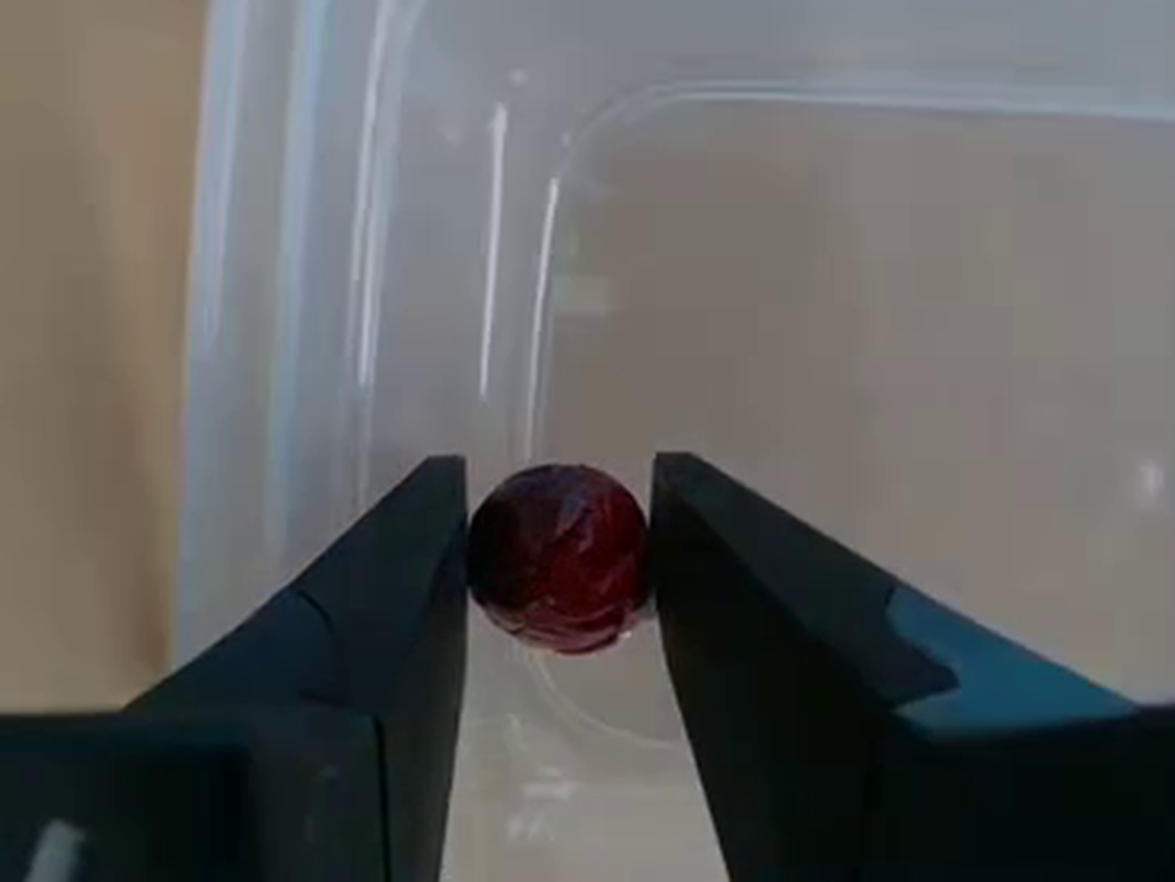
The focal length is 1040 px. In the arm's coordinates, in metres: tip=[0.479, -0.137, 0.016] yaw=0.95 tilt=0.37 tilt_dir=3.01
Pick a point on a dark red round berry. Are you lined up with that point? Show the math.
Dark red round berry: pixel (555, 536)
Spot straight below the gripper: (561, 503)
Error right in the image: about 0.000 m
Error up in the image: about 0.000 m
Image right, in the arm's axes = (cos(yaw), sin(yaw)) = (cos(0.95), sin(0.95)) = (0.582, 0.813)
Image up, in the arm's axes = (-sin(yaw), cos(yaw)) = (-0.813, 0.582)
Move = error right * image right + error up * image up = 0.000 * (0.582, 0.813) + 0.000 * (-0.813, 0.582) = (0.000, 0.000) m
Goal = tip + move = (0.479, -0.137) + (0.000, 0.000) = (0.479, -0.137) m
Length of the move = sqrt(0.000^2 + 0.000^2) = 0.000 m
Lined up (within 0.02 m)? 0.000 < 0.02, so yes
